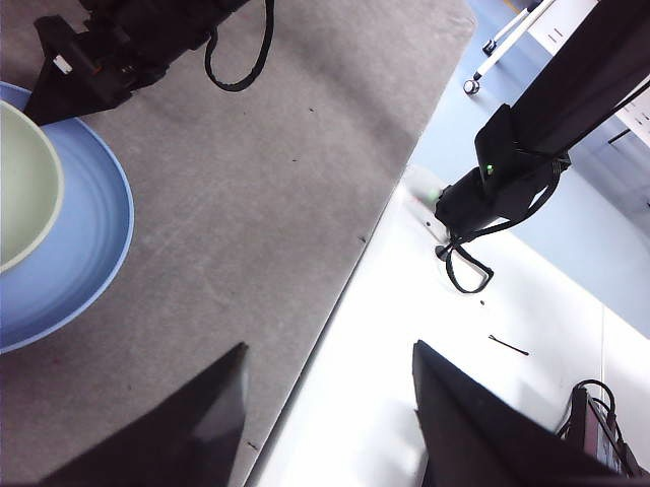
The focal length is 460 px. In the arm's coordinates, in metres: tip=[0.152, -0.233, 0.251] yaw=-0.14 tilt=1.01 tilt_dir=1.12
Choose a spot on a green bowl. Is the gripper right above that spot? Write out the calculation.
Green bowl: pixel (30, 164)
Where the gripper would land: (180, 470)
Error right in the picture ≈ -0.134 m
Error up in the picture ≈ 0.168 m
Picture right, in the arm's axes = (cos(yaw), sin(yaw)) = (cos(-0.14), sin(-0.14)) = (0.990, -0.140)
Picture up, in the arm's axes = (-sin(yaw), cos(yaw)) = (0.140, 0.990)
Move = error right · picture right + error up · picture up = -0.134 · (0.990, -0.140) + 0.168 · (0.140, 0.990) = (-0.109, 0.185) m
Goal = tip + move = (0.152, -0.233) + (-0.109, 0.185) = (0.043, -0.048) m
Distance to move = √((-0.109)² + 0.185²) = 0.215 m
Lined up (within 0.02 m)? 0.215 ≥ 0.02, so no
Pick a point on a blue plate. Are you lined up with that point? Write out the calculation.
Blue plate: pixel (46, 291)
Where the gripper would land: (180, 470)
Error right in the picture ≈ -0.105 m
Error up in the picture ≈ 0.097 m
Picture right, in the arm's axes = (cos(yaw), sin(yaw)) = (cos(-0.14), sin(-0.14)) = (0.990, -0.140)
Picture up, in the arm's axes = (-sin(yaw), cos(yaw)) = (0.140, 0.990)
Move = error right · picture right + error up · picture up = -0.105 · (0.990, -0.140) + 0.097 · (0.140, 0.990) = (-0.090, 0.111) m
Goal = tip + move = (0.152, -0.233) + (-0.090, 0.111) = (0.062, -0.122) m
Distance to move = √((-0.090)² + 0.111²) = 0.143 m
Lined up (within 0.02 m)? 0.143 ≥ 0.02, so no
